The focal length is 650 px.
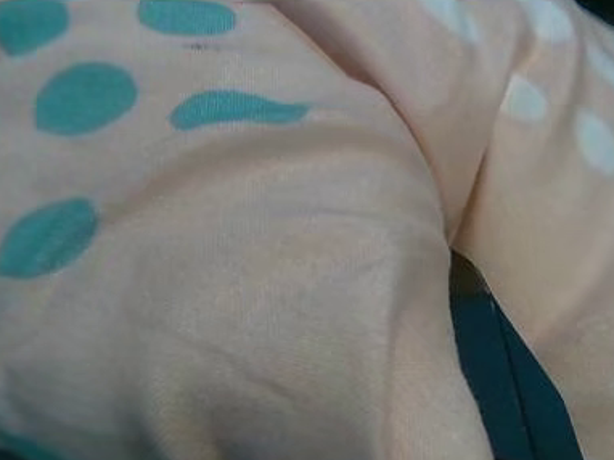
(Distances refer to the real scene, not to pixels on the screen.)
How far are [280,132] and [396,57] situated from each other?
0.04 m

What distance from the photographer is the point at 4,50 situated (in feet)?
0.32

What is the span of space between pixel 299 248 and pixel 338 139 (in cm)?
2.0

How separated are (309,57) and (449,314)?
0.157 feet

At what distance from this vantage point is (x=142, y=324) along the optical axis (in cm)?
6.6

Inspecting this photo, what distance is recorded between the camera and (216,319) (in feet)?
0.21

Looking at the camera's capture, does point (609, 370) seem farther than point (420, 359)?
Yes

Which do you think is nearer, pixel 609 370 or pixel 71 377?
pixel 71 377

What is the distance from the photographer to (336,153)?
0.08m

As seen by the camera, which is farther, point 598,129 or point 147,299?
point 598,129

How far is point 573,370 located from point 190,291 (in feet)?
0.21

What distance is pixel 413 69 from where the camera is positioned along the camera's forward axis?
107 millimetres

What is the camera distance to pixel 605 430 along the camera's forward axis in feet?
0.30

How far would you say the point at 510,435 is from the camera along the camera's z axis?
6.6 centimetres

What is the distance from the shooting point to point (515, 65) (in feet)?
0.41

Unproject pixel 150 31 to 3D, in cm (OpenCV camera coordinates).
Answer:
(-2.3, -2.9, 9.5)

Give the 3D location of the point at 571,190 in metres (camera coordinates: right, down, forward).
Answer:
(0.049, -0.007, 0.117)

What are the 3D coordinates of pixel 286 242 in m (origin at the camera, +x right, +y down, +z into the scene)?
(-0.002, 0.001, 0.066)

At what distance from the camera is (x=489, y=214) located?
11.5 centimetres
